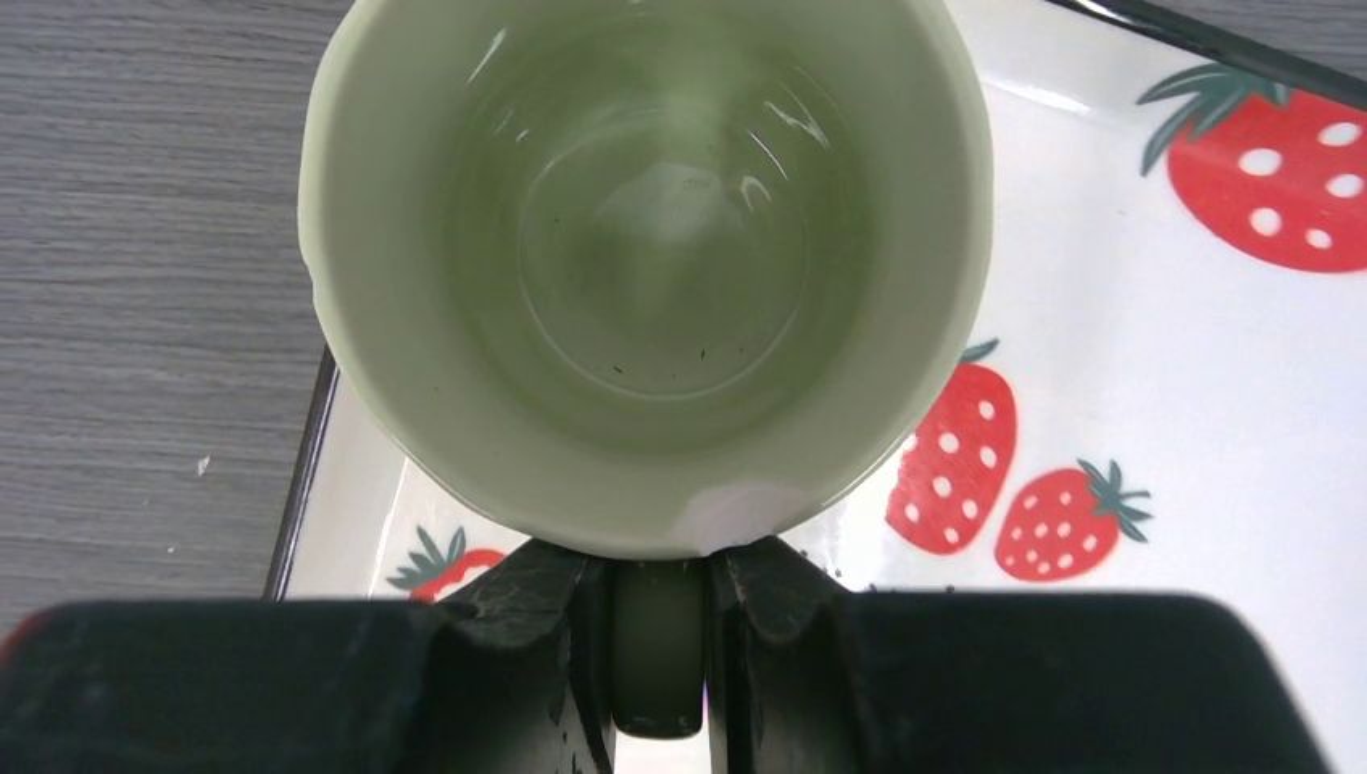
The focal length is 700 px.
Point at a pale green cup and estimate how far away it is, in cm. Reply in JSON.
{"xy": [647, 194], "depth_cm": 13.5}
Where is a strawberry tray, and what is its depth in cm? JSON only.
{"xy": [1132, 455], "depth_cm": 19.1}
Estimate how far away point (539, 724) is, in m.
0.068
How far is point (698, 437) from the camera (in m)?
0.118
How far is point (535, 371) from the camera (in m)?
0.125
